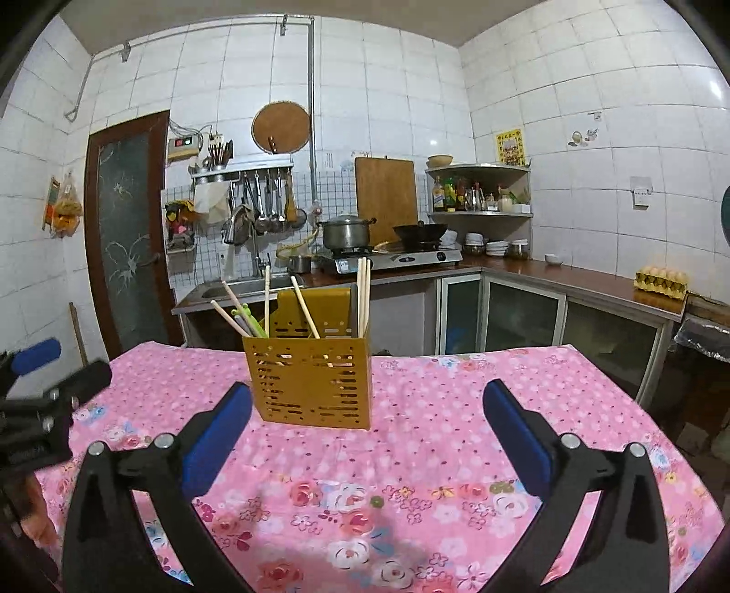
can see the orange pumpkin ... No
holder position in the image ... (310, 378)
